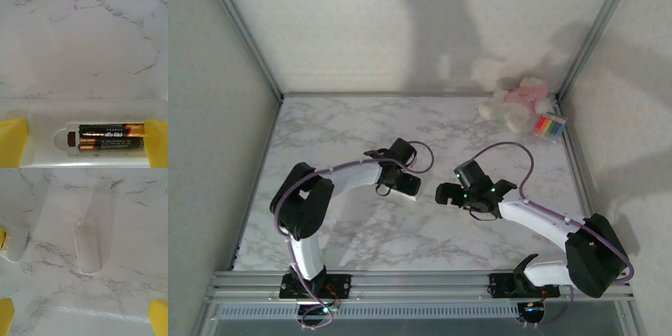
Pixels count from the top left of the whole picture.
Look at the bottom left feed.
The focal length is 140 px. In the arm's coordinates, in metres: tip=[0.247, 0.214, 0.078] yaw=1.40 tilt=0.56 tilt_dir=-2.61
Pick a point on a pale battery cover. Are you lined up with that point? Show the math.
Pale battery cover: pixel (86, 246)
Spot straight below the gripper: (103, 284)
Gap right in the image: about -0.018 m
Gap up in the image: about 0.043 m
Image right, in the arm's axes = (cos(yaw), sin(yaw)) = (cos(1.40), sin(1.40)) = (0.170, 0.985)
Image up, in the arm's axes = (-sin(yaw), cos(yaw)) = (-0.985, 0.170)
Move = gap right * image right + gap up * image up = -0.018 * (0.170, 0.985) + 0.043 * (-0.985, 0.170) = (-0.045, -0.010) m
Target = tip + move = (0.247, 0.214) + (-0.045, -0.010) = (0.202, 0.204) m
Distance to move = sqrt((-0.045)^2 + (-0.010)^2) = 0.046 m
Lined up (within 0.02 m)? 0.046 >= 0.02, so no
